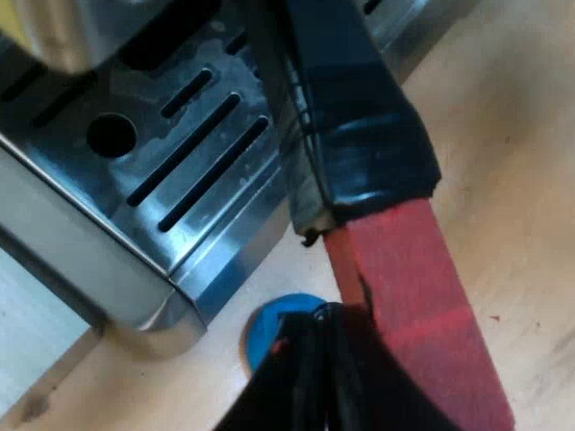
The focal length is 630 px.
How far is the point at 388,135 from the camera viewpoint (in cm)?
12.0

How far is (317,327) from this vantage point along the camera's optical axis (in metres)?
0.106

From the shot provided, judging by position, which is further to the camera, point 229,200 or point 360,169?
point 229,200

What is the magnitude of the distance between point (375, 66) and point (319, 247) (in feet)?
0.651

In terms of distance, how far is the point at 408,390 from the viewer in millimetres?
86

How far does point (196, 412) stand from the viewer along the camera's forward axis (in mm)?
285

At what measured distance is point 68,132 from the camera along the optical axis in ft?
0.819

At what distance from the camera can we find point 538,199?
354mm

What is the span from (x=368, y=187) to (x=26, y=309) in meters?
0.166

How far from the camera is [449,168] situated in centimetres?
34.8

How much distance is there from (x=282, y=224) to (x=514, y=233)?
5.46 inches

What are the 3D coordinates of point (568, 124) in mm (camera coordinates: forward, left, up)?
(373, -166, 54)

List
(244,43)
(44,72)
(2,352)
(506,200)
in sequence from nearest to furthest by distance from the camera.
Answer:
(2,352) → (44,72) → (244,43) → (506,200)

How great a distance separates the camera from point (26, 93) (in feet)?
0.821

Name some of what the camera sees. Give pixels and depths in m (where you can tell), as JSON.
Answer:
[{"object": "wooden table", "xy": [548, 161], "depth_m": 0.363}, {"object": "blue tamper", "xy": [275, 324]}]

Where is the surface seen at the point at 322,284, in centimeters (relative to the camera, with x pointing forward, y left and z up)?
(31.4, -1.7, -3.5)

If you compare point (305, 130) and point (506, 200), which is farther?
point (506, 200)

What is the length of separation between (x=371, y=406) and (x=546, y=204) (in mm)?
305
